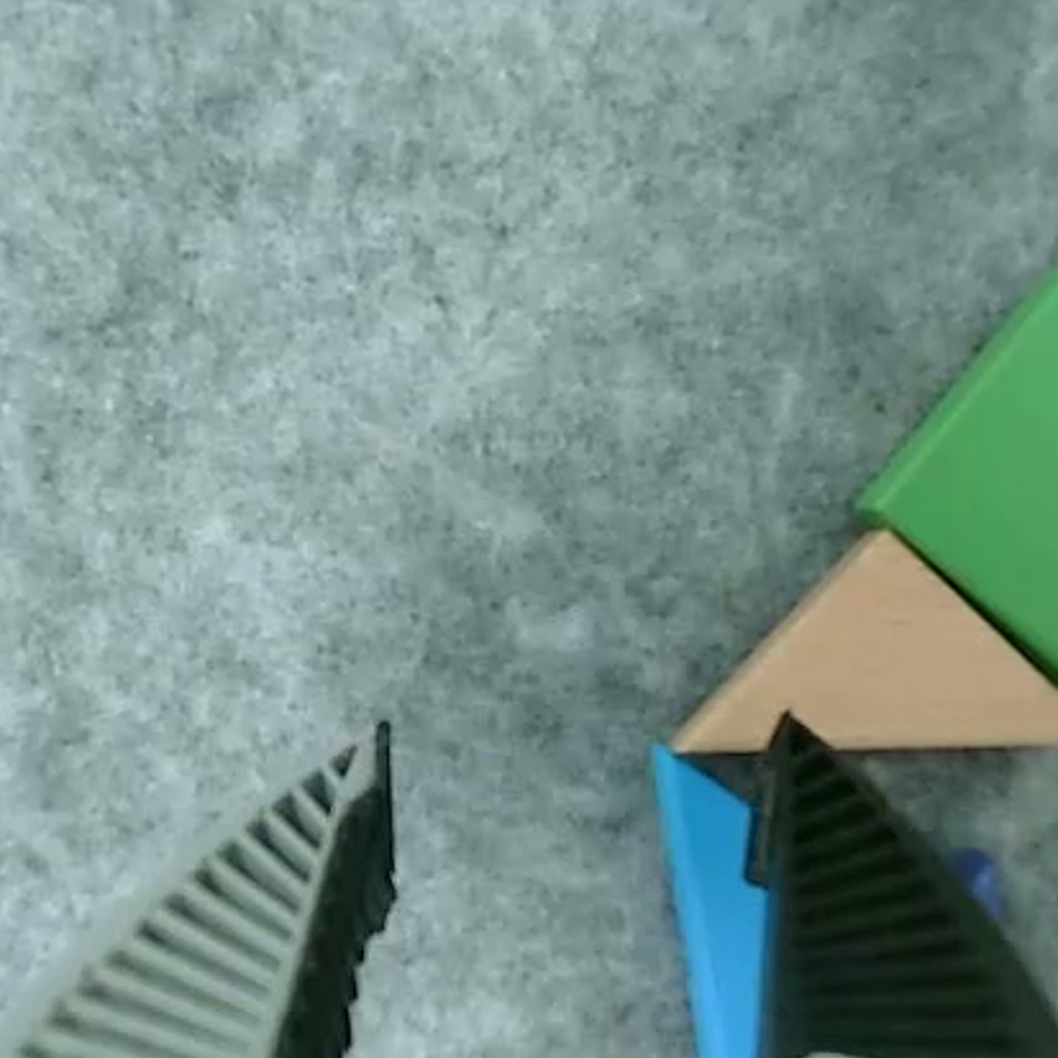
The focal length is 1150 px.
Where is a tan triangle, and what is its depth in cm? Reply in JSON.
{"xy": [890, 669], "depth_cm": 12.7}
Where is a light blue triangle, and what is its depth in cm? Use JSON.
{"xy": [710, 933], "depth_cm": 13.2}
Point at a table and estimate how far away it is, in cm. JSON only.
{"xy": [85, 372], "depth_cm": 13.6}
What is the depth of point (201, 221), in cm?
13.5
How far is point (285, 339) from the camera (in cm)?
13.5
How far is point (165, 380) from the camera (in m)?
0.136
